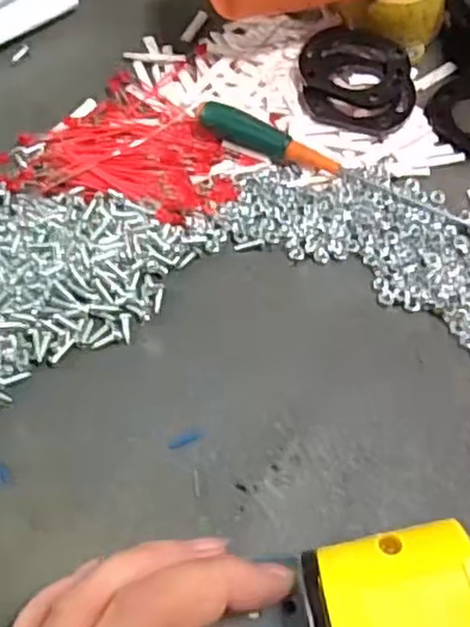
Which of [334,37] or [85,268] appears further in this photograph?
[334,37]

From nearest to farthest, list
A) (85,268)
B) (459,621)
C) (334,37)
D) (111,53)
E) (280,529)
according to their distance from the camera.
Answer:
(459,621) < (280,529) < (85,268) < (334,37) < (111,53)

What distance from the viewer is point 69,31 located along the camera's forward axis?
0.40m

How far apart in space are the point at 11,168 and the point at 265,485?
20.4 cm

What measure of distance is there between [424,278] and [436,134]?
0.274 ft

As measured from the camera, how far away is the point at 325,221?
328 millimetres

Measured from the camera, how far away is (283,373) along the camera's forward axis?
30.0 centimetres

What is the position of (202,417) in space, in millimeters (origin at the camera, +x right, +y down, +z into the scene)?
(-13, 42, 294)

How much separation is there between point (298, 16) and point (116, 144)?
13.9 cm

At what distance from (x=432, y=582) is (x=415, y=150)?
0.21 meters

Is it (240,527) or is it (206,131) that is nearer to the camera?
(240,527)

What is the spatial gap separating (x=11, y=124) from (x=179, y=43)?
107 mm

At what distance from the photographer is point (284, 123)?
0.35 m

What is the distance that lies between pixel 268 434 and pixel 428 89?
0.20 m

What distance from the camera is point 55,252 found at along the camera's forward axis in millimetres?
320

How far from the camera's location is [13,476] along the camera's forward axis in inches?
11.32

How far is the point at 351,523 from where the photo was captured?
274 mm

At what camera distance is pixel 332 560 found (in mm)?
225

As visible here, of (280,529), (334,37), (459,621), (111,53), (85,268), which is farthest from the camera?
(111,53)

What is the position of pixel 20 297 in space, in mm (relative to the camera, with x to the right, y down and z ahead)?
(-94, -8, 310)

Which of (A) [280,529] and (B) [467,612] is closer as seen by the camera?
(B) [467,612]

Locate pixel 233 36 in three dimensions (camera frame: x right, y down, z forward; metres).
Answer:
(-0.001, -0.161, 0.391)

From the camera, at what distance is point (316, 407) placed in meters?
0.29
